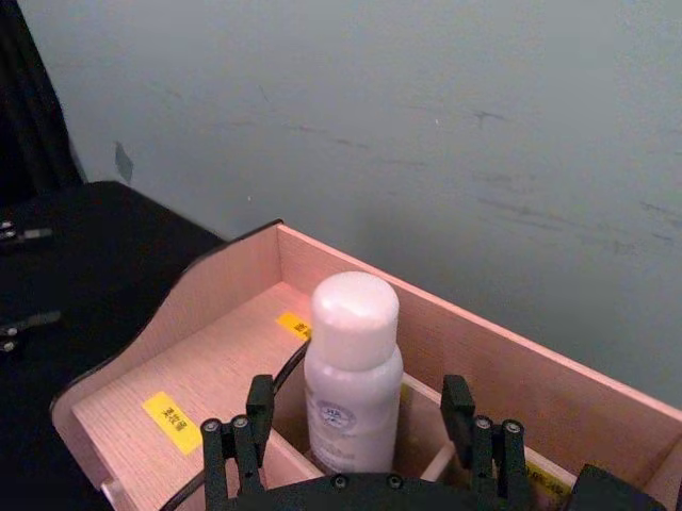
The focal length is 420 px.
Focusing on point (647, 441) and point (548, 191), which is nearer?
point (647, 441)

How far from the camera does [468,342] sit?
242mm

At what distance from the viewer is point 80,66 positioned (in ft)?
2.14

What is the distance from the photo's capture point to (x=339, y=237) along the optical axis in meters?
0.43

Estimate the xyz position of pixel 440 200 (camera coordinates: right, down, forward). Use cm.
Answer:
(8.1, -4.3, 33.0)

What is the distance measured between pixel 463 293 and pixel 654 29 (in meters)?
0.21

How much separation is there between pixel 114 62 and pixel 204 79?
21.0 cm

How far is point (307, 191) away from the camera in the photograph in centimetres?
43.0

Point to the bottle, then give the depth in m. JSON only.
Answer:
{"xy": [352, 363], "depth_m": 0.164}

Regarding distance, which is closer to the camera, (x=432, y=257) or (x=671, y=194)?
(x=671, y=194)

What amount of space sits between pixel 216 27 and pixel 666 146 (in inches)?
15.26

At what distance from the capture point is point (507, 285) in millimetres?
323

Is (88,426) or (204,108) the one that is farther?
(204,108)

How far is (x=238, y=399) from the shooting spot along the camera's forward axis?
0.26 meters

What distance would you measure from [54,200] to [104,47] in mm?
271

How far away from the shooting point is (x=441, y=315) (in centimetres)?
24.8

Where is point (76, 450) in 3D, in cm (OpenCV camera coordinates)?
(-16.6, 12.4, 26.3)

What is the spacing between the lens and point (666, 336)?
26.3cm
